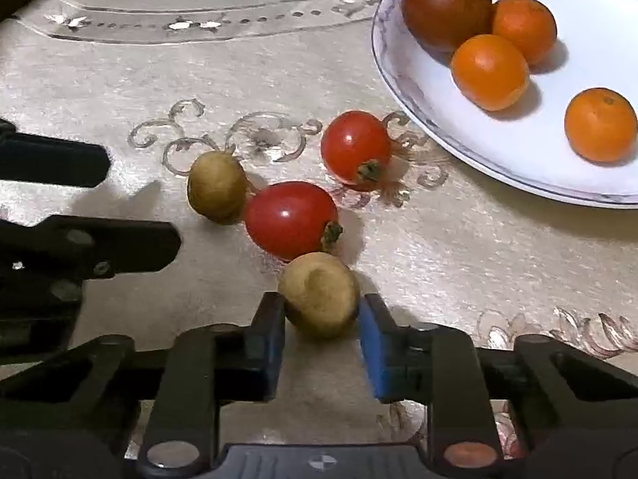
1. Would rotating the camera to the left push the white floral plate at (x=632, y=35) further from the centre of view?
Yes
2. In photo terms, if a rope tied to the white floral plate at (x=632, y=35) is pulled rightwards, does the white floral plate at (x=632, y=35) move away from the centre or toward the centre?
Away from the centre
